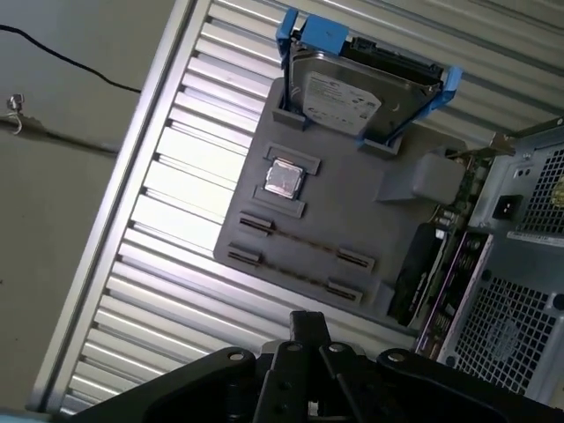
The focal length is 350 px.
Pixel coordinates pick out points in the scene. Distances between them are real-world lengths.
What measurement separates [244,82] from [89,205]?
40.76 inches

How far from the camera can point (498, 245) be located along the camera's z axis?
0.985 feet

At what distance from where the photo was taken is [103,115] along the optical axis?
3.952 ft

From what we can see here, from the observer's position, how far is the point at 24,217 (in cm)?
120.1

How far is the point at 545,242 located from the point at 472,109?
178 millimetres

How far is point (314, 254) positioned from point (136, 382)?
0.797 feet

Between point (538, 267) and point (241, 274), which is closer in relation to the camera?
point (538, 267)

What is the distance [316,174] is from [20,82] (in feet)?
4.354

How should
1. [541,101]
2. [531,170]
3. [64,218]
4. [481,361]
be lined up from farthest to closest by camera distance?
[64,218]
[541,101]
[531,170]
[481,361]

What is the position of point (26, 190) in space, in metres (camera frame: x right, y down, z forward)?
(-0.889, -0.085, 1.197)

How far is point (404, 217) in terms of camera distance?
0.364 metres

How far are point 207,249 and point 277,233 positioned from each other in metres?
0.079

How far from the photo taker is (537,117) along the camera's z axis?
36.6 cm

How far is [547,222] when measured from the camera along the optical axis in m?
0.274

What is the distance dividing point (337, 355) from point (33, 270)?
55.90 inches

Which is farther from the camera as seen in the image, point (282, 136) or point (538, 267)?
point (282, 136)

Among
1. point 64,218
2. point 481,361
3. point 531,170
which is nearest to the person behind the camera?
point 481,361

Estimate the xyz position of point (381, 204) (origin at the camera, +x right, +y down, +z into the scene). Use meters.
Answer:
(0.103, -0.011, 0.365)

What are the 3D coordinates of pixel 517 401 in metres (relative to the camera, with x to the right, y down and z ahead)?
(0.056, 0.044, 0.082)

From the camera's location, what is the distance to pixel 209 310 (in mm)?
378

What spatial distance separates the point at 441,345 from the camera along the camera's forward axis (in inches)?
12.76

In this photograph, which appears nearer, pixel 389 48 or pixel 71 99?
pixel 389 48

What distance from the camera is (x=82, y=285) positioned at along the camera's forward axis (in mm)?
379
